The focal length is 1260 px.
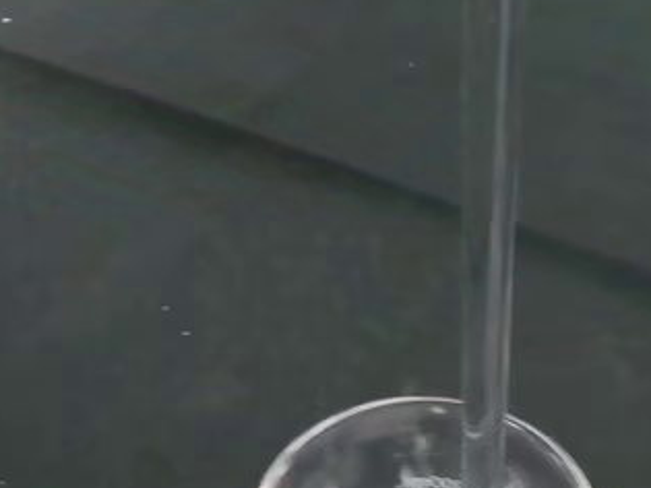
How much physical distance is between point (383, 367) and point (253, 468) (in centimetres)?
5.7

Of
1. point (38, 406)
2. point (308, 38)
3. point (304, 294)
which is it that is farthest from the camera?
point (308, 38)

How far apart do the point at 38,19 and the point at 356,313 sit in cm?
24.0

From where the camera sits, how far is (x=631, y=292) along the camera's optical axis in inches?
16.85

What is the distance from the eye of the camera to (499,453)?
26.5cm

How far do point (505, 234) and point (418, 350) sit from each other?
0.06 m

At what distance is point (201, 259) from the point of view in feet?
1.47

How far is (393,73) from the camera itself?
1.751 feet

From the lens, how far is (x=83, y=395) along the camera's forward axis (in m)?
0.40

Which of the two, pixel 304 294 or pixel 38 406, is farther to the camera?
pixel 304 294

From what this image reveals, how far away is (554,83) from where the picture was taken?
525mm

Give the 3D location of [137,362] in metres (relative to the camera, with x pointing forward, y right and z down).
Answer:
(0.410, -0.061, 0.039)

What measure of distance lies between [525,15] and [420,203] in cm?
13.4

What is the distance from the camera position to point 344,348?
0.41 metres

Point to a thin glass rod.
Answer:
(492, 218)

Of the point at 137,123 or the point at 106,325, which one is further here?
the point at 137,123

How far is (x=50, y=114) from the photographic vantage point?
51.9 centimetres

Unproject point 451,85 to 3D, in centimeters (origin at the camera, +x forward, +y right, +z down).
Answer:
(52.6, 5.2, -6.5)
